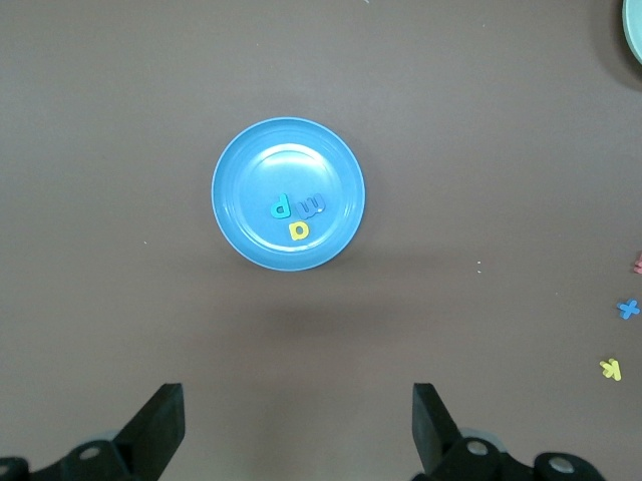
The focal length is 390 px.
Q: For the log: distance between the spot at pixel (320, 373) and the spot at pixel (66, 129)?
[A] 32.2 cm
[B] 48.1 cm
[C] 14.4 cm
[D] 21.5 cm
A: [B]
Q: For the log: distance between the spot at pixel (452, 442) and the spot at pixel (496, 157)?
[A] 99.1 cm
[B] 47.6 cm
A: [B]
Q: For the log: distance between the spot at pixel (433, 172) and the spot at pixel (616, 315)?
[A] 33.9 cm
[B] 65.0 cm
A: [A]
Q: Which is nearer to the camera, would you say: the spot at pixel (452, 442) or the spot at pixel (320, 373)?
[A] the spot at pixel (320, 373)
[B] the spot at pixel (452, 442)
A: [B]
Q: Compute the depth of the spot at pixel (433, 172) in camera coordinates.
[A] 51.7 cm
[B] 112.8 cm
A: [A]
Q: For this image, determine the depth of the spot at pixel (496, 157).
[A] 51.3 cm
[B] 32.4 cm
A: [A]
